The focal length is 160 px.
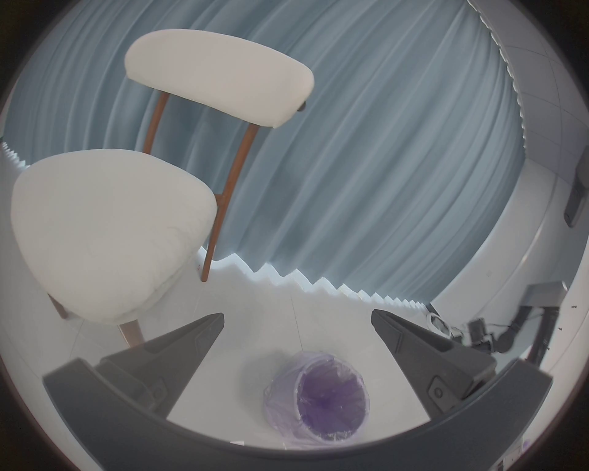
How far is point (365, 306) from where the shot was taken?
3.558ft

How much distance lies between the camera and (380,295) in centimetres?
121.6

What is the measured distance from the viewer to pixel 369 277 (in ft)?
3.42

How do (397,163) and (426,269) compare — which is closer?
(397,163)

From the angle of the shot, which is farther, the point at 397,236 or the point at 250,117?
the point at 397,236

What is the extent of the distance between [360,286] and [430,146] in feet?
3.23

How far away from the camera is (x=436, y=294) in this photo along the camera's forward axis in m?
1.56

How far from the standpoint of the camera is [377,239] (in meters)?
0.85

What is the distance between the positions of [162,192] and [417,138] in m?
0.97

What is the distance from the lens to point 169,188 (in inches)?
9.23

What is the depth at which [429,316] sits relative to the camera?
1434 millimetres

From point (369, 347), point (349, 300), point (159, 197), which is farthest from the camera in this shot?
point (349, 300)

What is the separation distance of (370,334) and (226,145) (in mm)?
1246

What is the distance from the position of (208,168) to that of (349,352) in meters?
1.04

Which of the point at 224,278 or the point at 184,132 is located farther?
the point at 224,278

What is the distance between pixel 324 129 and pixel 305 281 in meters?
0.80

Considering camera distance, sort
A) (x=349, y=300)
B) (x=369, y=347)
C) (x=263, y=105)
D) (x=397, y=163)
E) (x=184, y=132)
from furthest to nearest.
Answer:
(x=349, y=300) > (x=369, y=347) > (x=397, y=163) > (x=184, y=132) > (x=263, y=105)

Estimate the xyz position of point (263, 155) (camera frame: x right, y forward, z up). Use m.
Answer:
(-0.104, 0.496, 0.274)

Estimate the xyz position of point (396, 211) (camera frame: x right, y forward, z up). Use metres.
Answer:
(0.557, 0.773, 0.137)

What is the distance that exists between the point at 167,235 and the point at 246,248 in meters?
0.58

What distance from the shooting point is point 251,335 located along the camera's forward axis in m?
0.54

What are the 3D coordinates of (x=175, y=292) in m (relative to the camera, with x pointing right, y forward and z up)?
(-0.451, 0.497, -0.213)

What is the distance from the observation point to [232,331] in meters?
0.51
